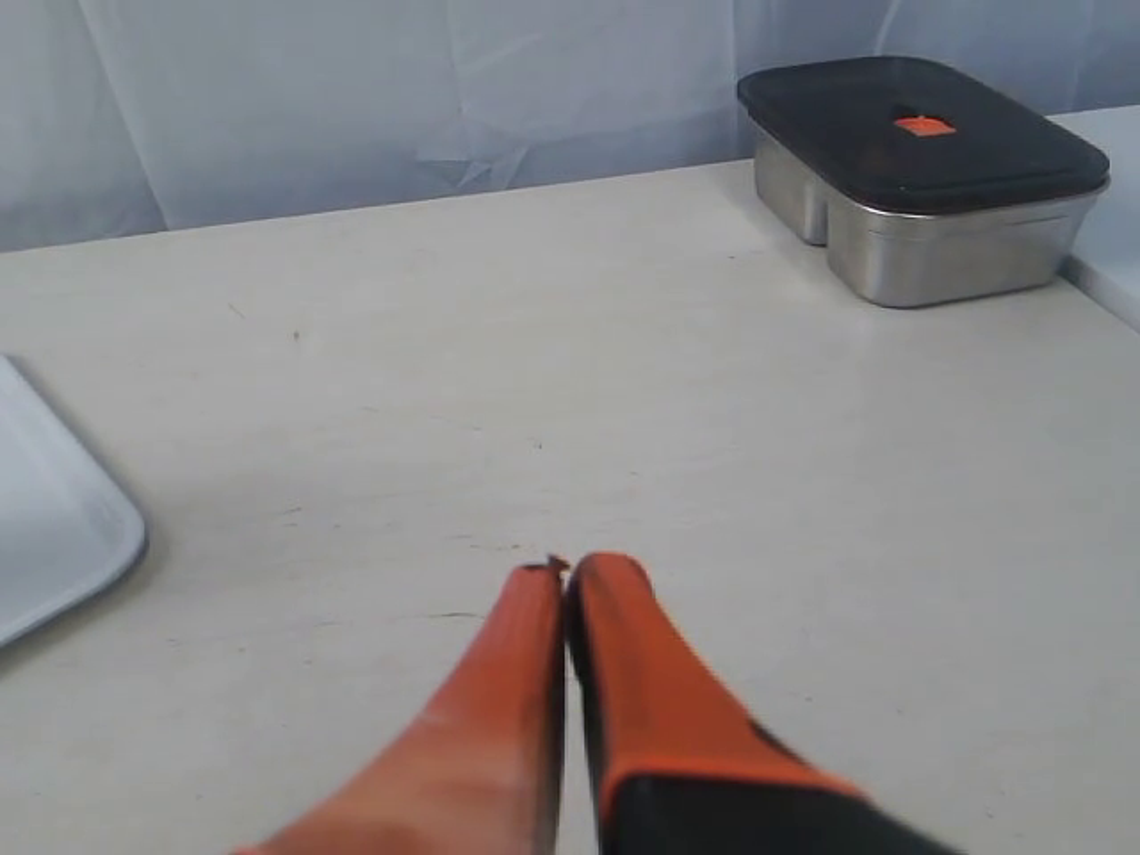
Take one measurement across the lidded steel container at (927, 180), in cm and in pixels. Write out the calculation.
Real size ≈ 20.6 cm
Edge pixels: (760, 199), (1104, 154)
Apparent size = √((1104 − 760)² + (199 − 154)²) = 347 px
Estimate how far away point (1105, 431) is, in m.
0.397
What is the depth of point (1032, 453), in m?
0.390
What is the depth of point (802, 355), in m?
0.463
